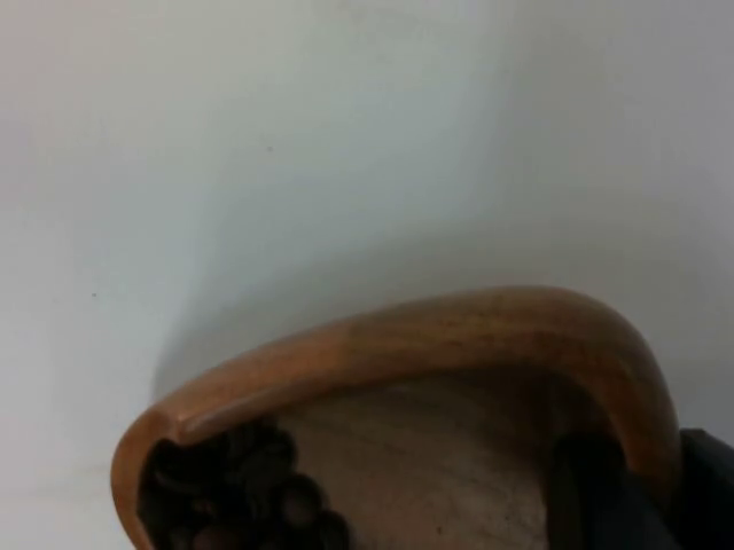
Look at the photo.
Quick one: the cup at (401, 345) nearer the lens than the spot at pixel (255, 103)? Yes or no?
Yes
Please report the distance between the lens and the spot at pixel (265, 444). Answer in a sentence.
The camera is 0.128 metres from the spot at pixel (265, 444).
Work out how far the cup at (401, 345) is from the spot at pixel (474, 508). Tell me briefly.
About 0.039 metres apart.
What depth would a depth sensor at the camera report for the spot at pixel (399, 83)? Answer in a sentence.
It's roughly 0.141 metres from the lens.
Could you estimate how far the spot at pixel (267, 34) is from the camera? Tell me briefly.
About 0.142 metres from the camera.
